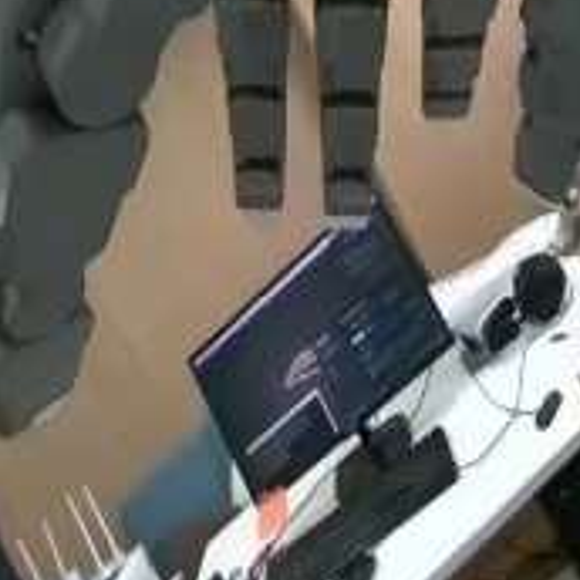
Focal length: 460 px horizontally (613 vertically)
Question: What is the depth value of point x=173, y=419? I need it in feet.
Answer: 9.3ft

Question: Check if point x=531, y=558 is closer to camera than point x=268, y=413. Write 1 for yes and 0 for no.
Answer: 0

Question: Give me the range from the camera to point x=160, y=429. I need it in feet.
Answer: 9.3ft

Question: Looking at this photo, is point x=544, y=507 or point x=311, y=166 farther from where the picture was taken?
Answer: point x=311, y=166

Question: What's the spatial distance between point x=173, y=419 and point x=268, y=413? I need it in feet.
Answer: 6.2ft

Question: the depth at point x=423, y=544? I need it in feet.
Answer: 2.4ft

